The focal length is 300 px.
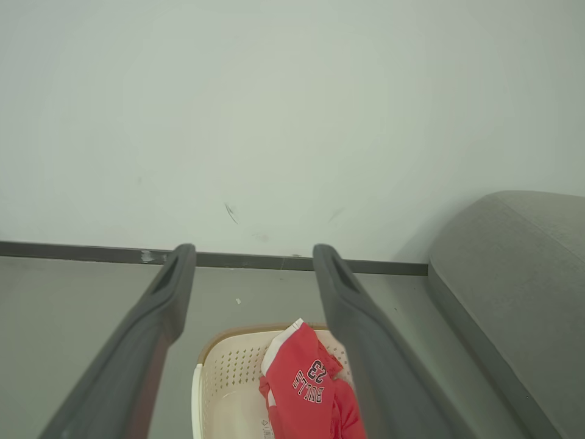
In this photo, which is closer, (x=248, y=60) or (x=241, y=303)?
(x=248, y=60)

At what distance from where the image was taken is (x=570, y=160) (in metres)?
0.741

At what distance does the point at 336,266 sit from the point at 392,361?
0.033 m

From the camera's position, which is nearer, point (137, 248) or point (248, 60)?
point (248, 60)

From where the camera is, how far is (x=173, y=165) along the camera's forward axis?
1.910 feet

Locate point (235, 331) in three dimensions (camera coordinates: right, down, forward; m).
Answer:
(-0.084, 0.165, 0.440)

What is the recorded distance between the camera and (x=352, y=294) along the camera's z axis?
0.081m

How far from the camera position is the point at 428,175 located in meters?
0.706

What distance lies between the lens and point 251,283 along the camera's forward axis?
0.739 m

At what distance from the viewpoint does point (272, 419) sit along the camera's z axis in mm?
415

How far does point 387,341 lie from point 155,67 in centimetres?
54.8

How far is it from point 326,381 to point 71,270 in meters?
0.591

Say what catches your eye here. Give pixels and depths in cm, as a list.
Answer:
- basket (227, 372): 48.6 cm

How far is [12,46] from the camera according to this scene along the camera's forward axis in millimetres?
404

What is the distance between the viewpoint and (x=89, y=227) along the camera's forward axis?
633 mm

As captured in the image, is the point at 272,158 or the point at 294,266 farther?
the point at 294,266

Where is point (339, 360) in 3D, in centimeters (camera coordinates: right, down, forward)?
(7.9, 24.1, 52.9)

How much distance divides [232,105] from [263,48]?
4.27 inches
